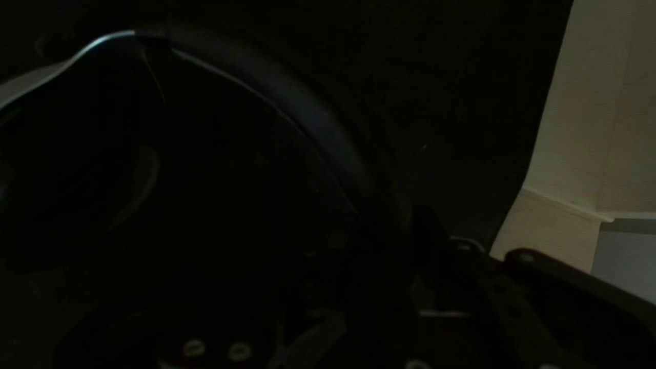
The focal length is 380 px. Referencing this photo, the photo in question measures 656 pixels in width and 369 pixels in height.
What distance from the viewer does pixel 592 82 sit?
1.185ft

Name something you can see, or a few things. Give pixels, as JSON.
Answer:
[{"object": "smooth metal yokes", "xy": [30, 81]}, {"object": "headband", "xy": [308, 109]}]

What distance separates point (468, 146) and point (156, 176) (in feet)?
0.805

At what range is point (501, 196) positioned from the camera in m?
0.326

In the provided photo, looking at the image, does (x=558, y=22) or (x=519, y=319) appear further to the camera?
(x=558, y=22)

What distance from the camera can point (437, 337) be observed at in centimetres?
8.5

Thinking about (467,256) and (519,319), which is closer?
(519,319)

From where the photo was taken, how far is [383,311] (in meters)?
0.087

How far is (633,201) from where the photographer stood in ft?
1.093

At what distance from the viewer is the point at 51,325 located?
23.6 cm

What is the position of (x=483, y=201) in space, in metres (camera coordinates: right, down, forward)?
(0.131, 0.013, 0.320)

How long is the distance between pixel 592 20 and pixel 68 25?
1.457 ft

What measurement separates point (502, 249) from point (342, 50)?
0.214 metres

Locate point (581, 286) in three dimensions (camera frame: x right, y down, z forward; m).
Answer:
(0.071, 0.028, 0.106)

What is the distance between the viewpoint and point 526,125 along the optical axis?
337 mm

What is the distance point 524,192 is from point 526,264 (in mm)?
243

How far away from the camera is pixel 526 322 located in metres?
0.084

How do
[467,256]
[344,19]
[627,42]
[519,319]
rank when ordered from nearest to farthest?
[519,319]
[467,256]
[344,19]
[627,42]
